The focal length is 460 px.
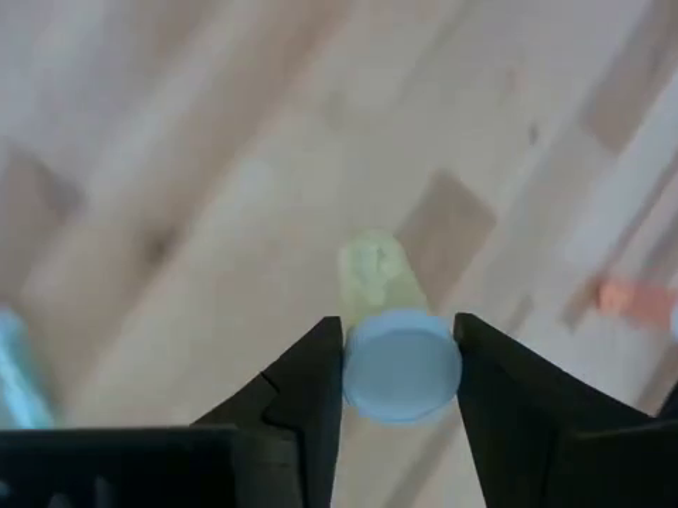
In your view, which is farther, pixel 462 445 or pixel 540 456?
pixel 462 445

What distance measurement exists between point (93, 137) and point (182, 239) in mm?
60

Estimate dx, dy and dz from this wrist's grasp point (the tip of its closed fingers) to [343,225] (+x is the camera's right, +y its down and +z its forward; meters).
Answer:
(-0.010, -0.035, 0.133)

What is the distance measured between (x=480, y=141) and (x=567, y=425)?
8.65 inches

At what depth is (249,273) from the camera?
234 millimetres

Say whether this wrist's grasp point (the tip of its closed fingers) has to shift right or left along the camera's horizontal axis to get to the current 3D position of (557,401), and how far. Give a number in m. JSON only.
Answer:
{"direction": "right", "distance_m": 0.018}

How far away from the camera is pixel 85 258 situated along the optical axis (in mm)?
216

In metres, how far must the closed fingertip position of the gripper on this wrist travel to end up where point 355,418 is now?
0.165

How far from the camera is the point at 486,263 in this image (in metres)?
0.264

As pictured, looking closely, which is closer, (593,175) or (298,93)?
(298,93)

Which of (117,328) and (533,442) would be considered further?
(117,328)

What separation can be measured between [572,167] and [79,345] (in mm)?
284

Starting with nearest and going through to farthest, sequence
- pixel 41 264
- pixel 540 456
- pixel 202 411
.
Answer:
pixel 540 456
pixel 41 264
pixel 202 411

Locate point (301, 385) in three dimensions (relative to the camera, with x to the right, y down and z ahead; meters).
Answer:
(-0.006, 0.020, 0.071)

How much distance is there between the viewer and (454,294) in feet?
0.857

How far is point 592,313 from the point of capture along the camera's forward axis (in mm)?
285

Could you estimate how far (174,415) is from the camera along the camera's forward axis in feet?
0.769

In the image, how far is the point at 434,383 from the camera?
9.3 centimetres

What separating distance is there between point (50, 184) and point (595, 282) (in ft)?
1.002

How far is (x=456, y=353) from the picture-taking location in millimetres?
92

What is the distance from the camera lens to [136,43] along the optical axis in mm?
211

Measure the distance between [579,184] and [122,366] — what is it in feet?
0.898

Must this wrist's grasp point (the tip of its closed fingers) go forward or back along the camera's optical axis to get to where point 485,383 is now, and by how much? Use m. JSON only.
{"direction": "back", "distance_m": 0.027}

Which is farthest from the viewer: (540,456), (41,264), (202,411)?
(202,411)

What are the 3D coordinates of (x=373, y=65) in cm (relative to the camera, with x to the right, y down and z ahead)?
(1.8, -9.7, 23.6)

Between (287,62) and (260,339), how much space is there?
14.0 centimetres

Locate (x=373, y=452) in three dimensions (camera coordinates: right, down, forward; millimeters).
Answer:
(20, 115, 262)
